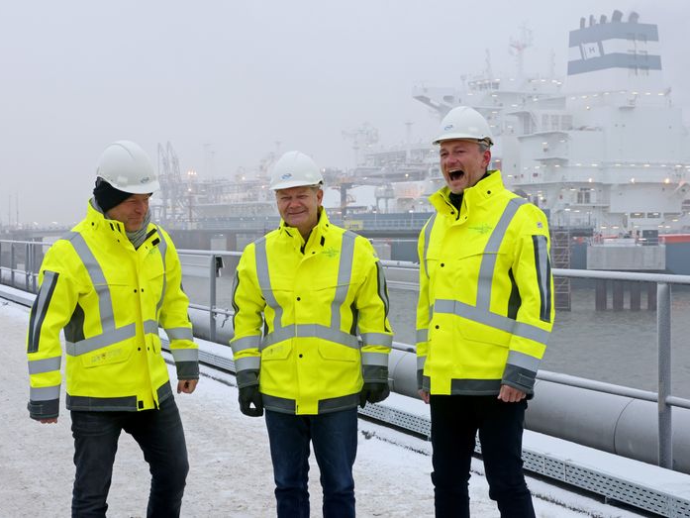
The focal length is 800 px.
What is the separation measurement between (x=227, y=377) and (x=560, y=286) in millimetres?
3593

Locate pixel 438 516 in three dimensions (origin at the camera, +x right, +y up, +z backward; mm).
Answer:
(378, -1045, -3250)

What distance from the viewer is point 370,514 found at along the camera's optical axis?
411 centimetres

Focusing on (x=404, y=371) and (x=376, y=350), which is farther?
(x=404, y=371)

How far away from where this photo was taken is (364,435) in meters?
5.53

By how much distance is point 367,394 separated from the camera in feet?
10.9

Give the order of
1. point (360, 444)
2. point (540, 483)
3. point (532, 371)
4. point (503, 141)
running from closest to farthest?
point (532, 371)
point (540, 483)
point (360, 444)
point (503, 141)

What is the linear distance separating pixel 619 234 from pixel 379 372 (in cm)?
5037

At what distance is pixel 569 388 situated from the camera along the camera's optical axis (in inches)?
199

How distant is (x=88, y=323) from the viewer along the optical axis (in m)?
3.07

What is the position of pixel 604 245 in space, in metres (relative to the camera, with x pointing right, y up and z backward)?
(14.20, 0.76, -43.96)

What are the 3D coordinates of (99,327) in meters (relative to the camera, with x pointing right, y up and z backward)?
(-0.95, -0.26, -3.08)

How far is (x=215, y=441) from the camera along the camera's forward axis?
18.2 ft

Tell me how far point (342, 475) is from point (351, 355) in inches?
19.0

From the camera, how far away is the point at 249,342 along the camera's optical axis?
336cm

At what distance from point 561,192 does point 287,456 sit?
51.0 m

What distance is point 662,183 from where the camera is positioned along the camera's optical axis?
167 ft

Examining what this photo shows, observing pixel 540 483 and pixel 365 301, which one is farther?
pixel 540 483

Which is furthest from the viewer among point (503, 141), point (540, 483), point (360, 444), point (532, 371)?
point (503, 141)

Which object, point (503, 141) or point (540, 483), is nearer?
point (540, 483)

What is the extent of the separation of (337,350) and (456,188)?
81 centimetres

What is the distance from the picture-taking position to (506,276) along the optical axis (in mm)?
3068

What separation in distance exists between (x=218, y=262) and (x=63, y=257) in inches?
244
